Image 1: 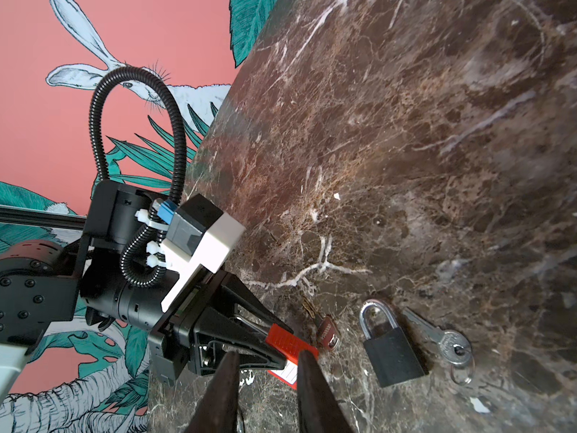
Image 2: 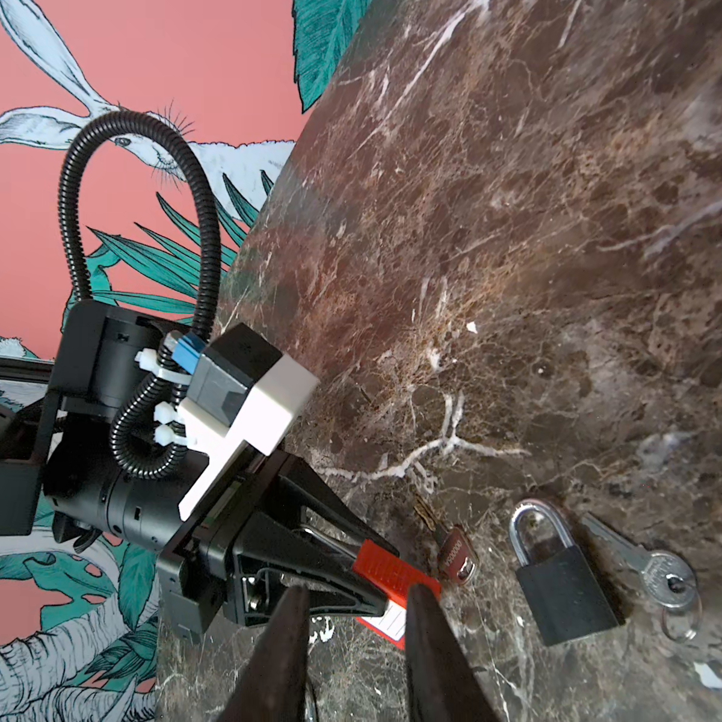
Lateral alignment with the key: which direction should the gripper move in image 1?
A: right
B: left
A: right
